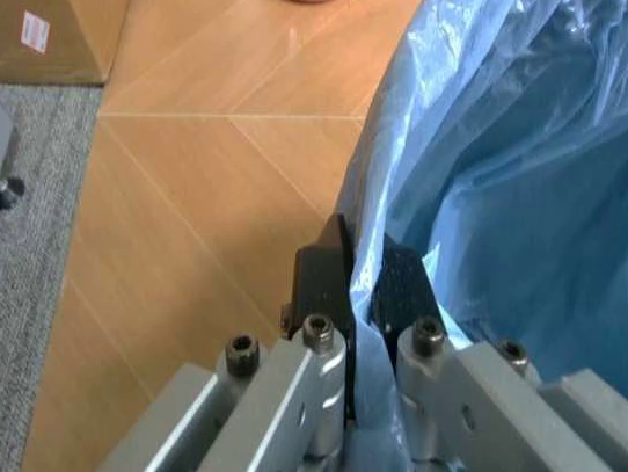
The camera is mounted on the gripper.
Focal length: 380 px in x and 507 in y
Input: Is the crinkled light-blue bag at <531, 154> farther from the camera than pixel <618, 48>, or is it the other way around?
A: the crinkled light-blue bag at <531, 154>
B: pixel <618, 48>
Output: A
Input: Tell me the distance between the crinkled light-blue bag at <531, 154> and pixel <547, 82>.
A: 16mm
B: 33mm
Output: B
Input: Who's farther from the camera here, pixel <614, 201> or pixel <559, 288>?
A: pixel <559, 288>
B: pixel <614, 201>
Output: A
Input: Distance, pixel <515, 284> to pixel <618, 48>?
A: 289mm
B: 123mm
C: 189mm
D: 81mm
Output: B
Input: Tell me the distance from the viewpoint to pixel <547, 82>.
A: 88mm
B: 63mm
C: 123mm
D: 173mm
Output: D
